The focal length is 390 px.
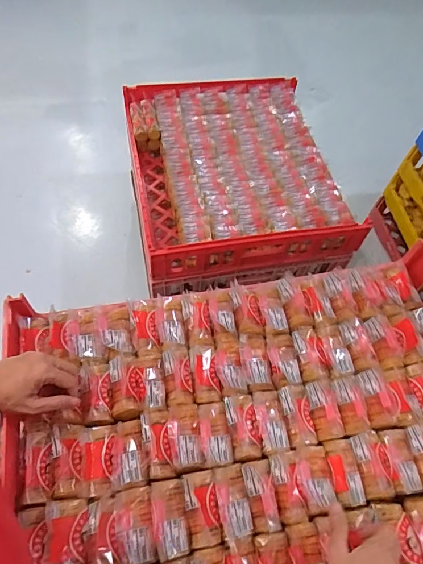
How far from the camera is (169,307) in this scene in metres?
0.640

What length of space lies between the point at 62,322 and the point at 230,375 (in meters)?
0.274

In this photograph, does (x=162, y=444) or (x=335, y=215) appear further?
(x=335, y=215)

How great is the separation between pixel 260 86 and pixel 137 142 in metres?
0.545

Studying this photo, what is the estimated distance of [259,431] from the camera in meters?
0.557

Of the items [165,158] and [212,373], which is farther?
[165,158]

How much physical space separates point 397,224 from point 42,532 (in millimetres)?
1803

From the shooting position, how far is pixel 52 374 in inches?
18.96

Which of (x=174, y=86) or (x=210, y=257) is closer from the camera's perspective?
(x=210, y=257)

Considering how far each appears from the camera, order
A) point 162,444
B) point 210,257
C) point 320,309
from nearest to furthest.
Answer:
point 162,444
point 320,309
point 210,257

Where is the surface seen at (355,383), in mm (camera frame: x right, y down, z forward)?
(223, 157, 598)

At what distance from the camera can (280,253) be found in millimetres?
1156

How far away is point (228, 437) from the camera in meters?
0.545

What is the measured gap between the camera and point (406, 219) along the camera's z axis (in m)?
1.720

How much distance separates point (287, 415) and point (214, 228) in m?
0.634

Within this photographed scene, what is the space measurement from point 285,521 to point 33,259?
1419 millimetres

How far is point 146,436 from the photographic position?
53.0 cm

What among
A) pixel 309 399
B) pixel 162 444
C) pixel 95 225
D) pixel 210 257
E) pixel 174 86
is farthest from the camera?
pixel 95 225

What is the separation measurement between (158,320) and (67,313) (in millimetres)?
144

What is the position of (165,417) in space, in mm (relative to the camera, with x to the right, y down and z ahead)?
(-66, 194, 552)

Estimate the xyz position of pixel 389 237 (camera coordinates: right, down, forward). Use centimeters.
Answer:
(79.7, -20.0, 173.2)

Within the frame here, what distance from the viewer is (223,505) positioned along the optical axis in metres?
0.483

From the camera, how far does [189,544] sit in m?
0.480
